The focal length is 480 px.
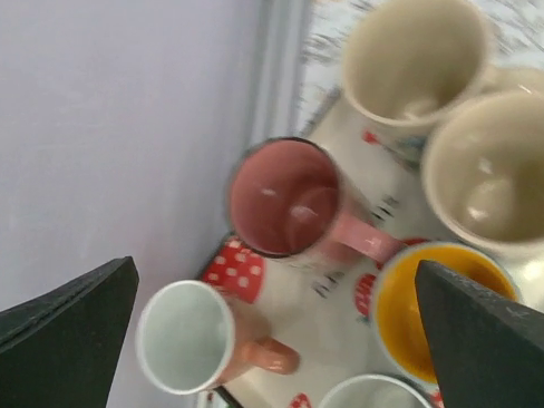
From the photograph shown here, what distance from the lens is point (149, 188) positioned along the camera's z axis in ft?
1.373

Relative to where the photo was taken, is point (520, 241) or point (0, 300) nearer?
point (0, 300)

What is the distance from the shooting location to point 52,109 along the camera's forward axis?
32.5 centimetres

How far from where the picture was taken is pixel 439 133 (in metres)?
0.277

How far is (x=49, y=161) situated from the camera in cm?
32.3

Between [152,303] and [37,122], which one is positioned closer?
[37,122]

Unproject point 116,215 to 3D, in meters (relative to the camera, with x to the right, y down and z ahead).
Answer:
(-0.123, 0.009, 0.381)

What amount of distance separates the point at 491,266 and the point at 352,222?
3.44 inches

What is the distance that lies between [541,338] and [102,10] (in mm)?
370

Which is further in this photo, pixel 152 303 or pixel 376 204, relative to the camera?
pixel 376 204

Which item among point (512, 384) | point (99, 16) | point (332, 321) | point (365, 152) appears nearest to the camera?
point (512, 384)

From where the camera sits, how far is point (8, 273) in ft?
0.975

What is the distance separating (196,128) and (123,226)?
0.457ft

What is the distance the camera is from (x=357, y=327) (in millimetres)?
403

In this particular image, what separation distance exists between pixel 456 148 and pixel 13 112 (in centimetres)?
27.5

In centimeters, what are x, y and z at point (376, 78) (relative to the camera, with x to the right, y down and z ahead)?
(7.5, -9.0, 34.3)

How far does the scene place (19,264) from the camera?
0.304 m

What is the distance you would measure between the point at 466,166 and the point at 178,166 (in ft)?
0.841

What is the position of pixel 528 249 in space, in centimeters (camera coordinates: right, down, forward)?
(13.4, 2.4, 24.6)

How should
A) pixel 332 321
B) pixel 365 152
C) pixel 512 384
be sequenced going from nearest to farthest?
pixel 512 384, pixel 332 321, pixel 365 152

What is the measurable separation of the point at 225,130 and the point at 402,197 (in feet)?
0.711

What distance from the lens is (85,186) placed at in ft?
1.155

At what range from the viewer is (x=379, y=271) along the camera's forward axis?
40.7 centimetres
